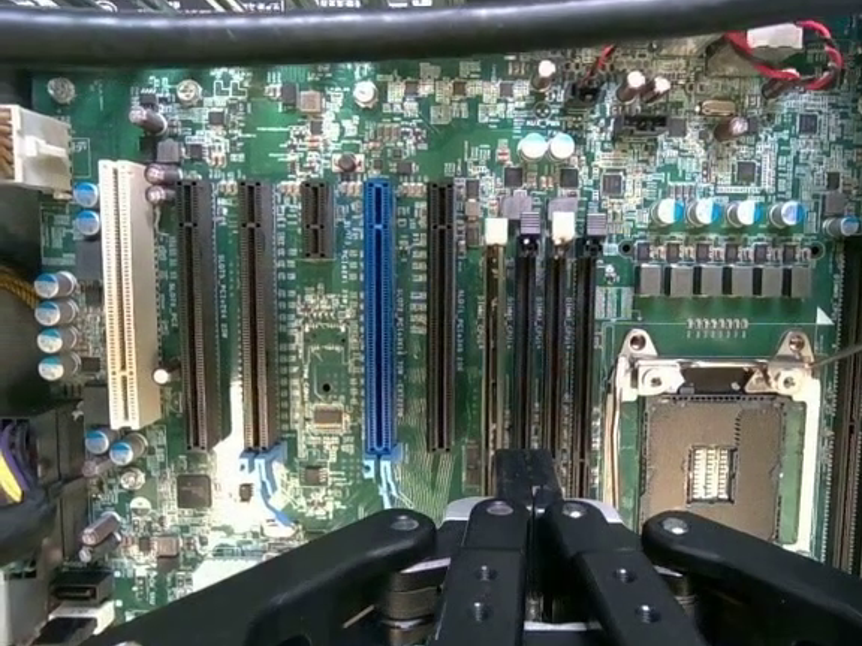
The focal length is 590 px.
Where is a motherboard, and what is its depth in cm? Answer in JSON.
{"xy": [331, 367], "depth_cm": 20.5}
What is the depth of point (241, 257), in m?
0.194
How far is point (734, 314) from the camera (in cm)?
20.5
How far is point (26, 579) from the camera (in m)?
0.186
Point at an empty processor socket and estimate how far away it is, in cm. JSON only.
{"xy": [711, 464], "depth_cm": 20.8}
